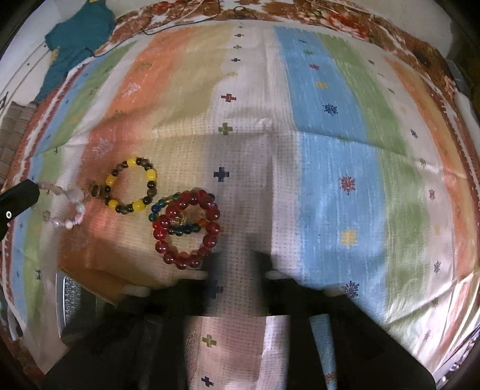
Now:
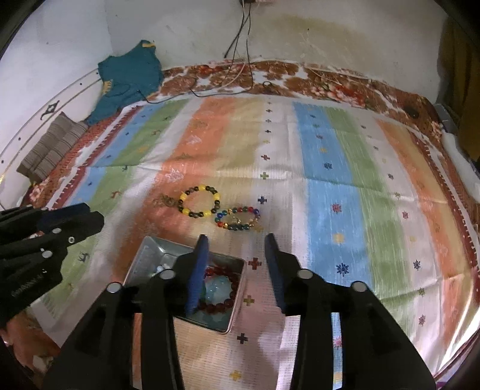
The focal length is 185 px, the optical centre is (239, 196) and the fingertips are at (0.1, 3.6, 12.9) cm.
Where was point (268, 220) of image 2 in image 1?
[231, 213]
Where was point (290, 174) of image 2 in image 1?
[269, 123]
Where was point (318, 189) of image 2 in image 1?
[318, 151]
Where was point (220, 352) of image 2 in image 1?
out of view
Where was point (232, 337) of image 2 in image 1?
[195, 379]
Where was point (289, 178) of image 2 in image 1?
[268, 131]
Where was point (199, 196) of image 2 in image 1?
[129, 176]
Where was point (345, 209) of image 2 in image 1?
[361, 185]
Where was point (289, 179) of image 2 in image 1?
[268, 132]
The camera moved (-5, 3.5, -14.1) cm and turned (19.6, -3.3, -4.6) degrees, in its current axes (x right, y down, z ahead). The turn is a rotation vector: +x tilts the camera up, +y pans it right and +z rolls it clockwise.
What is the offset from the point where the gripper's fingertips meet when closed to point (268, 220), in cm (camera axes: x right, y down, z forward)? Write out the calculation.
Same point in image 1: (231, 213)
Lens distortion: small
Without the rotation = (231, 213) rotated by (-19.6, 3.3, 4.6) degrees = (237, 281)
Parallax in y = 281 - 220 = 61 px
Pixels from centre = 281 - 196 = 85 px
Depth = (focal length · move down - pixels from centre · move ahead) / parallax = (185 · 3.5 - 85 · (-14.1)) / 61 = (647.5 - (-1198.5)) / 61 = 1846 / 61 = 30.3 cm
Right of the camera = (x - centre x) · depth / focal length = (268 - 239) · 30.3 / 185 = 4.7 cm
Down from the camera = (y - centre y) · depth / focal length = (220 - 196) · 30.3 / 185 = 3.9 cm
From the fingertips = (right, down, depth) - fingertips = (4.7, 3.9, 30.3) - (0.1, 3.6, 12.9) = (4.6, 0.3, 17.4) cm
Between the fingers? no
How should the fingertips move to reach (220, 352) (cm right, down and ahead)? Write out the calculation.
Same point in image 1: out of view, so can't triangulate
Depth ≈ 17.4 cm
Right of the camera ≈ -2.5 cm
Down from the camera ≈ 20.3 cm
From the fingertips = (right, down, depth) - fingertips = (-2.5, 20.3, 17.4) - (0.1, 3.6, 12.9) = (-2.6, 16.7, 4.5) cm
Between the fingers? no
